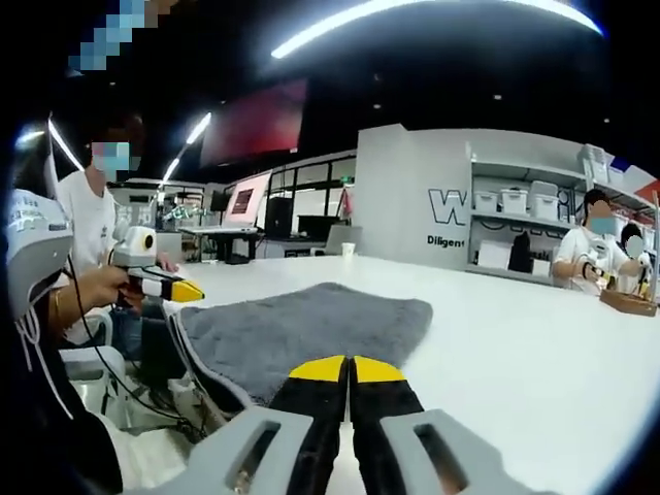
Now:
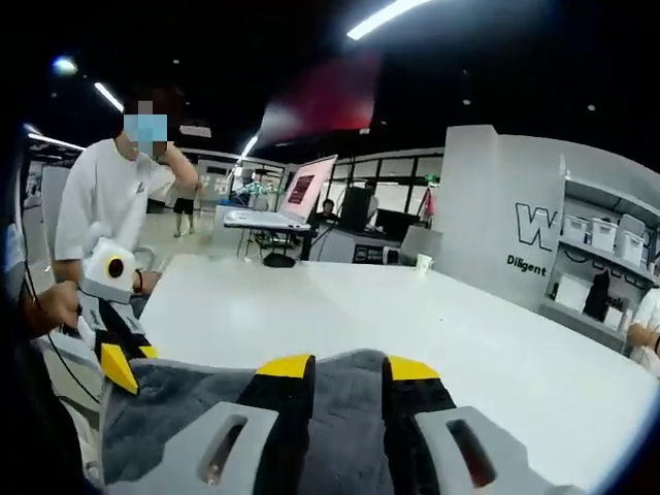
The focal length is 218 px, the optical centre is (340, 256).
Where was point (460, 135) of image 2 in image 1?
[371, 136]
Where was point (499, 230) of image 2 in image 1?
[415, 215]
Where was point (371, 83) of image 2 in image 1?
[297, 110]
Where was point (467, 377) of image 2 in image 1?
[395, 296]
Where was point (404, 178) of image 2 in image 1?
[321, 183]
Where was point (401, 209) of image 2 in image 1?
[321, 213]
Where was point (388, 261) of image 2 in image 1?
hidden
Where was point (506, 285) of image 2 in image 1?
[431, 261]
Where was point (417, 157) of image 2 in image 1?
[330, 161]
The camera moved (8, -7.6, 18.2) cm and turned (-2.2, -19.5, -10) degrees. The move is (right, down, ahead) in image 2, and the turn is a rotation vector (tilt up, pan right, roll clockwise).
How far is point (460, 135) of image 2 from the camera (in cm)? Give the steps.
In image 1: (371, 136)
Lens distortion: too large to triangulate
Depth ≈ 231.3 cm
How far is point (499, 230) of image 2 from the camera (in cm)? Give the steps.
In image 1: (415, 215)
Lens distortion: too large to triangulate
Depth ≈ 212.9 cm
